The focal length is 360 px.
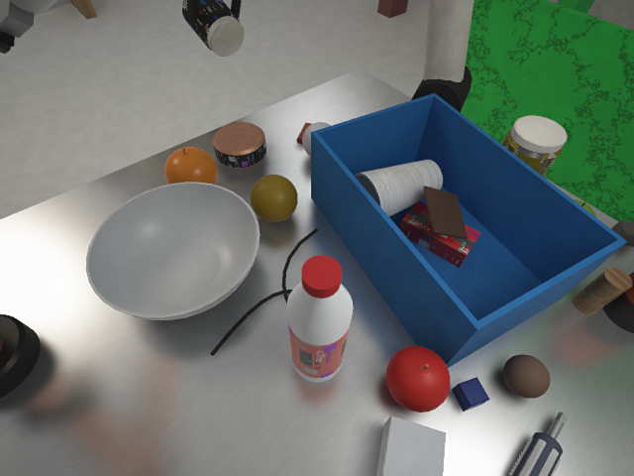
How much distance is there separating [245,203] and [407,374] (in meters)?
0.27

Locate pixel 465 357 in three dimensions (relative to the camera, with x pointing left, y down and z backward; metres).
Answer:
(-0.167, 0.135, -0.410)

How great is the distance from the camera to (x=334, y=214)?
0.50 meters

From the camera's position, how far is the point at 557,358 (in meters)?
0.41

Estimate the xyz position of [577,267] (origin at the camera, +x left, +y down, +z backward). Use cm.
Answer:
(-24.6, 2.8, -34.5)

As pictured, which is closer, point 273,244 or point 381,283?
point 381,283

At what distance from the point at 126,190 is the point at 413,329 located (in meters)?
0.46

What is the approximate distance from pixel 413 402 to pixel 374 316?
0.12 metres

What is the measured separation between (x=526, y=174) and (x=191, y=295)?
0.43m

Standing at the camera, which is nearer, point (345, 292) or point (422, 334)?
point (345, 292)

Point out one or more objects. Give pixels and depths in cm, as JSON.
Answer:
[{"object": "cylinder", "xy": [601, 291], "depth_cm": 41.3}, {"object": "box", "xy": [433, 242], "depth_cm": 48.1}, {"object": "cup", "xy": [400, 183], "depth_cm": 46.0}, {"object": "jar", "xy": [216, 26], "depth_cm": 61.8}]

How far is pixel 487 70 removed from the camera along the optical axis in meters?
0.87

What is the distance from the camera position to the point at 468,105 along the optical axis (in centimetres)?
96.1

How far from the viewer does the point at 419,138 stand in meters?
0.57

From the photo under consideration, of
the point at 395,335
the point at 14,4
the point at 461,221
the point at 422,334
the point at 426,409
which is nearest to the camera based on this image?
the point at 426,409

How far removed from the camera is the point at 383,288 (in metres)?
0.44

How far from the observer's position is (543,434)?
13.59 inches

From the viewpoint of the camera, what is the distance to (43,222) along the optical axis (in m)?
0.52
